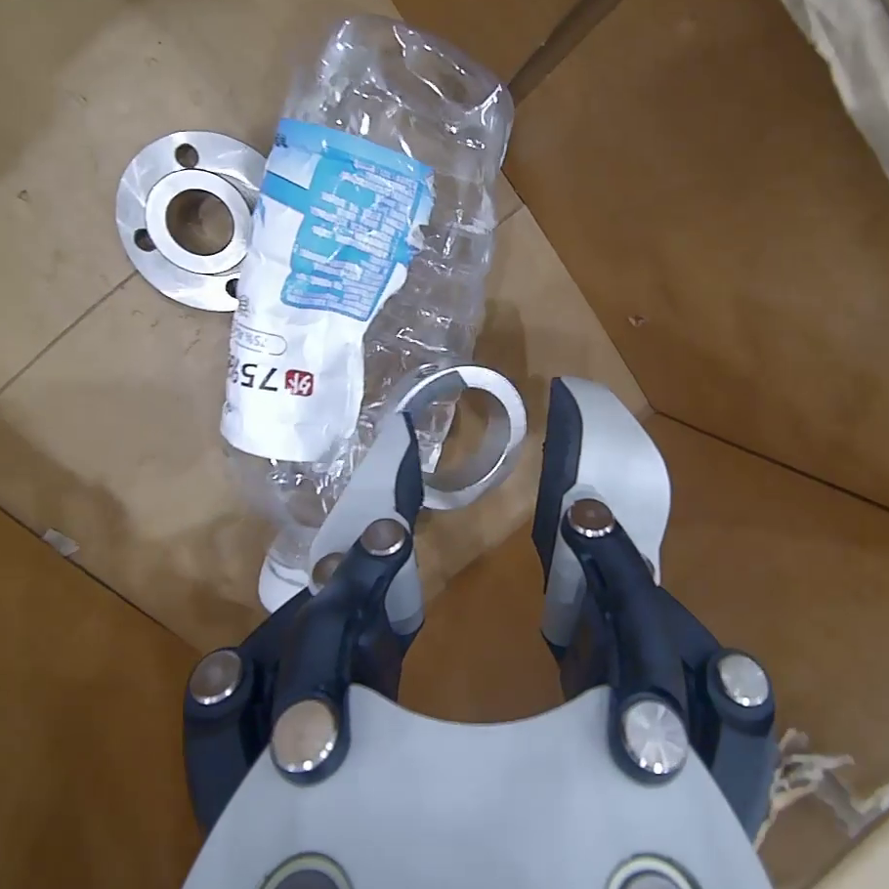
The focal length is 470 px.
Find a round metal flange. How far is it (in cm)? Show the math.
Position in the image: (217, 165)
Endpoints: (167, 295), (201, 131)
Span in the image = sqrt((201 - 167)^2 + (295 - 131)^2) = 167 px
Real span: about 5.6 cm
Depth = focal length * real span / span in the image = 470 * 5.6 / 167 = 15.8 cm
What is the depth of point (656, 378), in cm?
20.5
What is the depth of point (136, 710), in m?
0.154
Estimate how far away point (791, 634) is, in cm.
12.7
